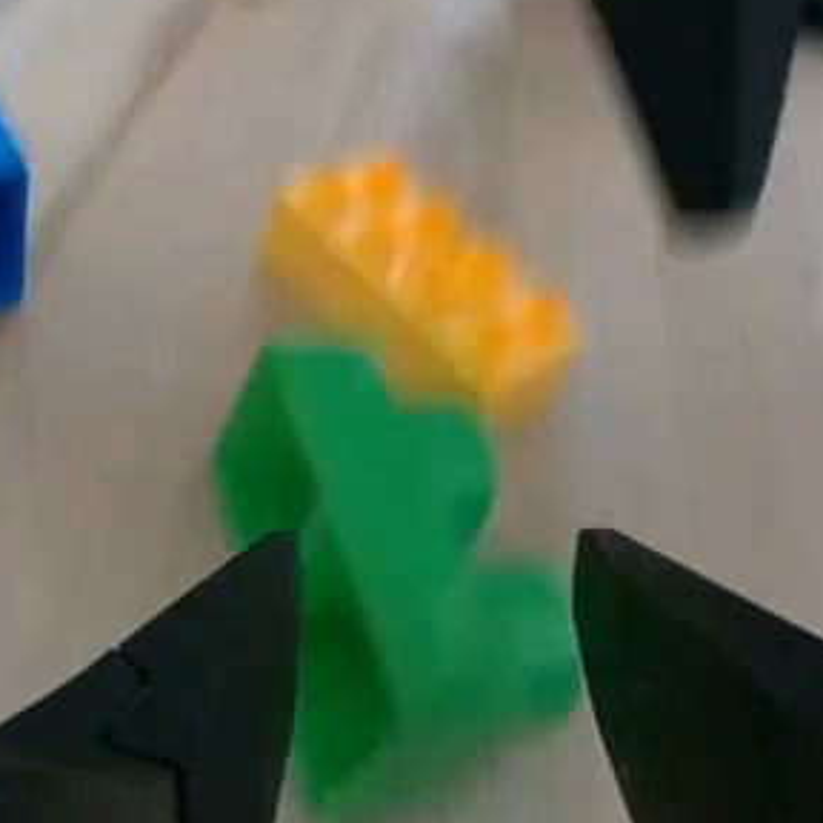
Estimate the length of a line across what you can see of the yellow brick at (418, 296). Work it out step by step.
Real size ≈ 7.1 cm
Endpoints: (286, 183), (547, 405)
Size in pixels = √((547 − 286)² + (405 − 183)²) = 343 px
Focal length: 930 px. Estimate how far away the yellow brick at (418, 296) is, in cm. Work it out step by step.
Distance = focal length × real size / size in pixels = 930 × 7.1 / 343 = 19.3 cm
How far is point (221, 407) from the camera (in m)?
0.172
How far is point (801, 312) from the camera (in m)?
0.251
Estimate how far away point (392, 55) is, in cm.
28.6
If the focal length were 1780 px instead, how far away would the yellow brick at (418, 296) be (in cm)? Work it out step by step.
Distance = focal length × real size / size in pixels = 1780 × 7.1 / 343 = 36.8 cm
